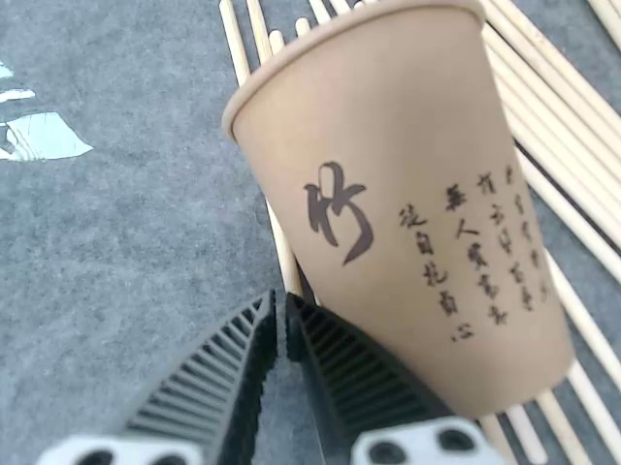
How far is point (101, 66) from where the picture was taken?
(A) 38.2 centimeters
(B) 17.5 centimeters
B
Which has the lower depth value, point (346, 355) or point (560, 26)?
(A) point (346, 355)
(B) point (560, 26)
A
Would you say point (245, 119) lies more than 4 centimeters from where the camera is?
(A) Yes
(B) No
A
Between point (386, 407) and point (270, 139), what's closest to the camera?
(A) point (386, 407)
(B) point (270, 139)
A
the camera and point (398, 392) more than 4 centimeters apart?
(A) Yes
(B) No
A
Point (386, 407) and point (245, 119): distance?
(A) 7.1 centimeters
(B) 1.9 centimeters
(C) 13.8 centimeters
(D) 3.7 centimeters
A
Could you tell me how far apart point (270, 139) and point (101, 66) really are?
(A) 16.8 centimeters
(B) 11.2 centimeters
B
